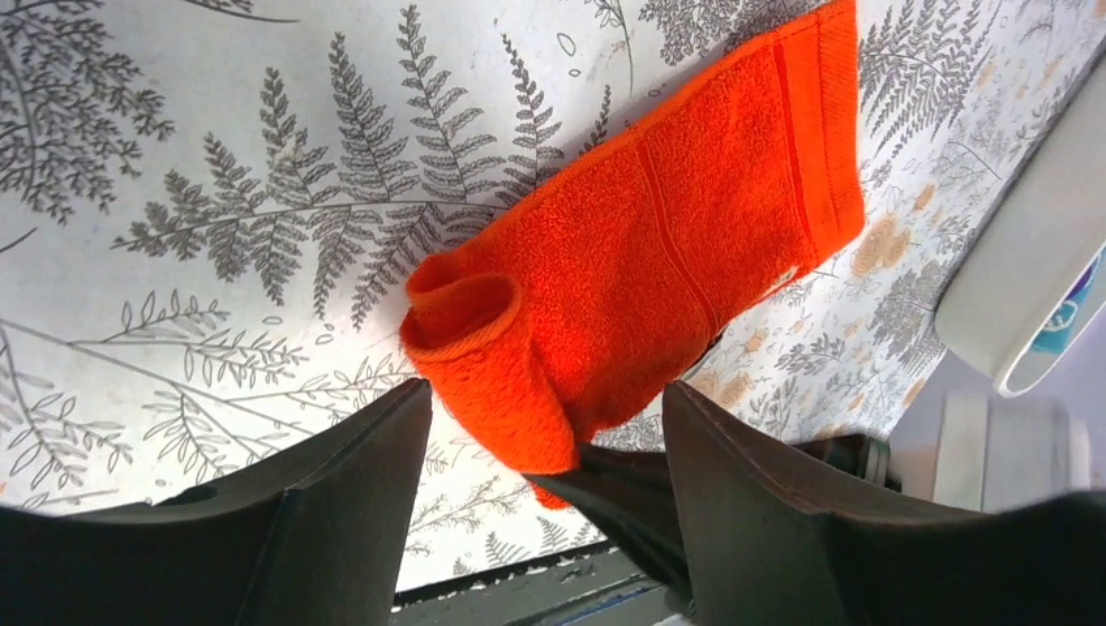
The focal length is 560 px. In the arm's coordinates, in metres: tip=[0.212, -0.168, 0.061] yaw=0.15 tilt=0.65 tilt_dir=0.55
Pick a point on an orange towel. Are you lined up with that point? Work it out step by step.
Orange towel: pixel (574, 307)
Going straight down, the gripper lands at: (499, 345)
Gap right in the picture ≈ 0.043 m
Gap up in the picture ≈ -0.015 m (measured in the arm's xy plane; from this camera angle, the point appears above the landing spot)
Picture right, in the arm's axes = (cos(yaw), sin(yaw)) = (cos(0.15), sin(0.15)) = (0.989, 0.149)
Picture up, in the arm's axes = (-sin(yaw), cos(yaw)) = (-0.149, 0.989)
Move = gap right × picture right + gap up × picture up = 0.043 × (0.989, 0.149) + (-0.015) × (-0.149, 0.989) = (0.045, -0.008) m
Target = tip + move = (0.212, -0.168) + (0.045, -0.008) = (0.257, -0.176) m
Length of the move = √(0.045² + (-0.008)²) = 0.046 m
Lined up (within 0.02 m)? 0.046 ≥ 0.02, so no
